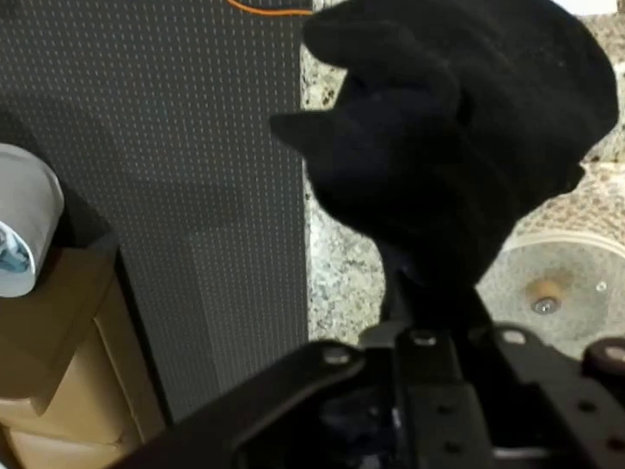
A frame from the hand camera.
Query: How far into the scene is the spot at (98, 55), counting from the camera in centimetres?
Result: 177 cm
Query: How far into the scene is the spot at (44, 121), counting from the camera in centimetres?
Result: 193 cm
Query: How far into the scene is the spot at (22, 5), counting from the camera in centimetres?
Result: 169 cm
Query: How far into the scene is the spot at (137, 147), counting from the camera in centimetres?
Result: 196 cm
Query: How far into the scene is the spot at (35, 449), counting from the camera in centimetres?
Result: 244 cm
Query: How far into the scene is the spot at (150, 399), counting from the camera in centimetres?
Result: 261 cm
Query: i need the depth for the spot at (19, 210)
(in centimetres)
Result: 186 cm
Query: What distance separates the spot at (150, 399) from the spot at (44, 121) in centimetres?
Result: 124 cm
